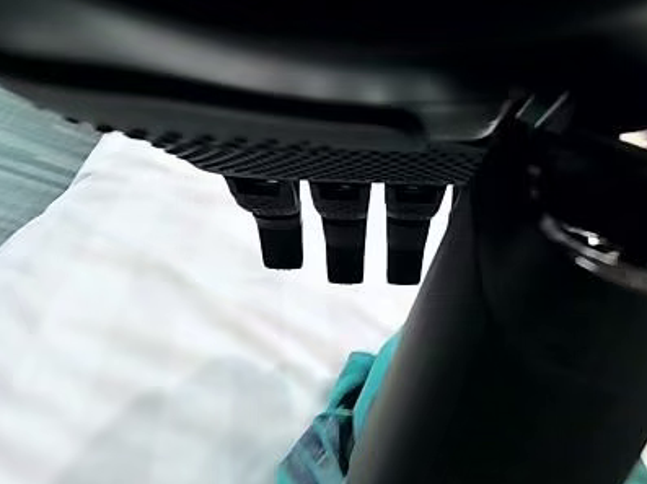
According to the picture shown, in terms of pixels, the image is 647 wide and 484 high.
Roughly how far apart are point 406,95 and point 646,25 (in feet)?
0.09

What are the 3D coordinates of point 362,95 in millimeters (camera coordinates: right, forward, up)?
(5, 60, 17)

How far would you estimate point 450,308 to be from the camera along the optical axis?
2.39 inches

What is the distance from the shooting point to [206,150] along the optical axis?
7.8 cm

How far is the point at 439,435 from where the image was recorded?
0.204ft

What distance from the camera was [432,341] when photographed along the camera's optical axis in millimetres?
64

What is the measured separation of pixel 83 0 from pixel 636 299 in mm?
63

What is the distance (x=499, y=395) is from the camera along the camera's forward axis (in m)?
0.06

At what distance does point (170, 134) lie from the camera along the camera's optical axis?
0.239 ft

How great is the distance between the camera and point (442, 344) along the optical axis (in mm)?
62

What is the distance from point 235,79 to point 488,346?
42 mm

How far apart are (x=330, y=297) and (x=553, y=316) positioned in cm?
23.7

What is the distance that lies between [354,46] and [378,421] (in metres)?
0.05

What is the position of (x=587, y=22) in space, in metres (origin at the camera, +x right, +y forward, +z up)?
(0.026, 0.048, 0.022)

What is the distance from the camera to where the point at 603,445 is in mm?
54

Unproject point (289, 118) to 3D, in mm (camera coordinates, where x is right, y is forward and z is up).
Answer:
(-4, 64, 15)

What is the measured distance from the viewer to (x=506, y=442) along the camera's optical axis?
0.188 ft
